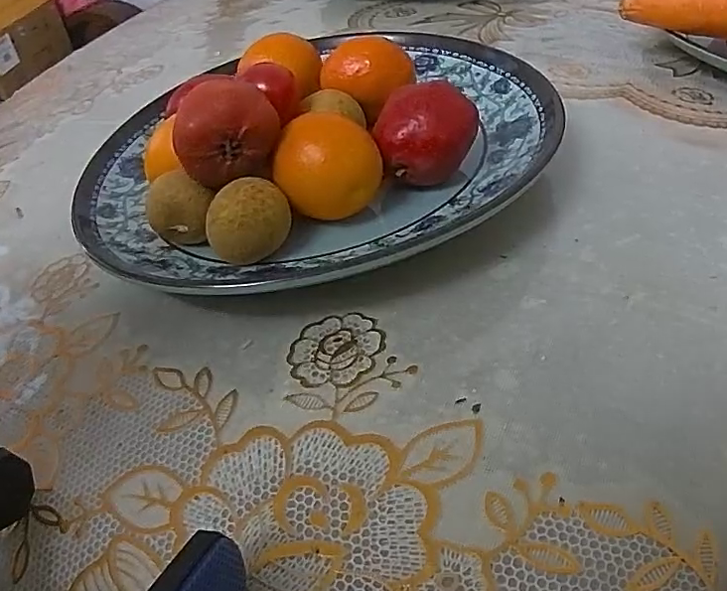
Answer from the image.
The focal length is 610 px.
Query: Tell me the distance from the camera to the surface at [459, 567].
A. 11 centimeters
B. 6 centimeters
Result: A
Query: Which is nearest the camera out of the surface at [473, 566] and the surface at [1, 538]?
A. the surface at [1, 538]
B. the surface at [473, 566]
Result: B
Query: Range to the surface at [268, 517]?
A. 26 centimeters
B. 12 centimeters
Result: B
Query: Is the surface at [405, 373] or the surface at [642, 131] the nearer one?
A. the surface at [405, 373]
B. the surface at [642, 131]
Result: A
